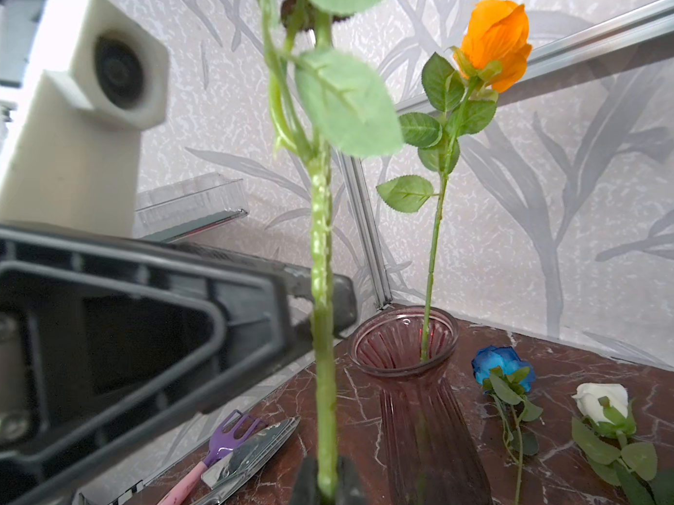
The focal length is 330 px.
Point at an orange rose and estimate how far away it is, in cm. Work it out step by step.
Pixel: (497, 30)
Edge pixels: (466, 34), (529, 54)
Size in the image = sqrt((529 - 466)**2 + (54 - 34)**2) = 66 px
Physical size ~ 5.8 cm
Depth = focal length * physical size / size in the image = 330 * 5.8 / 66 = 29.0 cm
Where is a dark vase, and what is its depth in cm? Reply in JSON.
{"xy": [439, 486], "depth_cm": 31.1}
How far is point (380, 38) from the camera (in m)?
0.594
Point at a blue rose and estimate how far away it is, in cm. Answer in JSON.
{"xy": [491, 357], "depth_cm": 45.6}
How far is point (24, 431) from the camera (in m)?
0.076
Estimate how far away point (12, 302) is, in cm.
7.4
